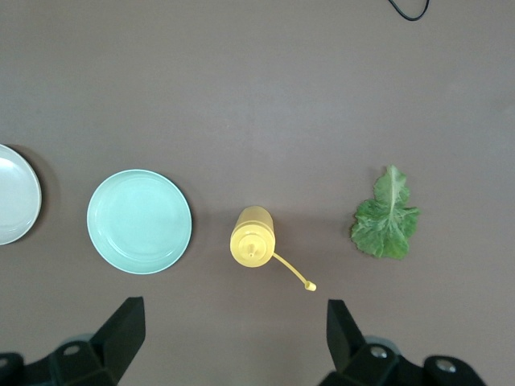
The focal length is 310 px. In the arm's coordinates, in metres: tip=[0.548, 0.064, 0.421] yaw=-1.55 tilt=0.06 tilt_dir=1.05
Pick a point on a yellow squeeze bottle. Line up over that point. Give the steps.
Yellow squeeze bottle: pixel (253, 237)
Where the gripper would land: (262, 209)
Gap right in the image: about -0.008 m
Gap up in the image: about -0.020 m
Image right, in the arm's axes = (cos(yaw), sin(yaw)) = (cos(-1.55), sin(-1.55)) = (0.021, -1.000)
Image up, in the arm's axes = (-sin(yaw), cos(yaw)) = (1.000, 0.021)
Move = gap right * image right + gap up * image up = -0.008 * (0.021, -1.000) + (-0.020) * (1.000, 0.021) = (-0.020, 0.008) m
Goal = tip + move = (0.548, 0.064) + (-0.020, 0.008) = (0.528, 0.072) m
Distance to move = sqrt((-0.020)^2 + 0.008^2) = 0.022 m
Already lined up (within 0.02 m)? 0.022 >= 0.02, so no
